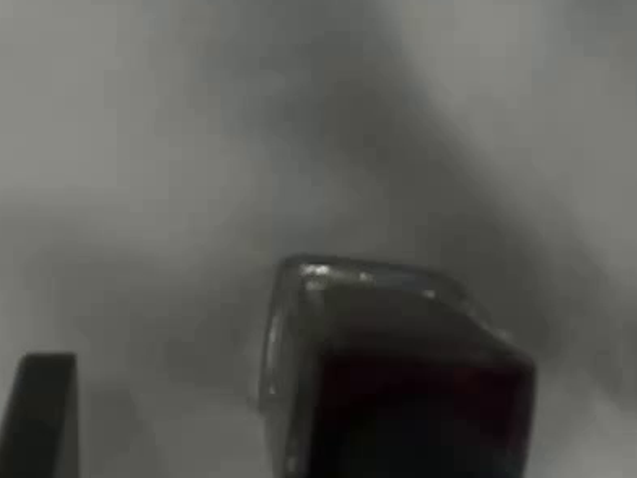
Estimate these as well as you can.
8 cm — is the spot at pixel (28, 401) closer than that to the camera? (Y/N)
N
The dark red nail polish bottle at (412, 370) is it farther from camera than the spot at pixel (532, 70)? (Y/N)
N
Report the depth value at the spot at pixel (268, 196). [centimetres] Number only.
17.5
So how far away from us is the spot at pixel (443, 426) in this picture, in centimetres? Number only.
13.1
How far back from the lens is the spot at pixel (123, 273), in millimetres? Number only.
175
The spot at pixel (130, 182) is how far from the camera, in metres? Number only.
0.172
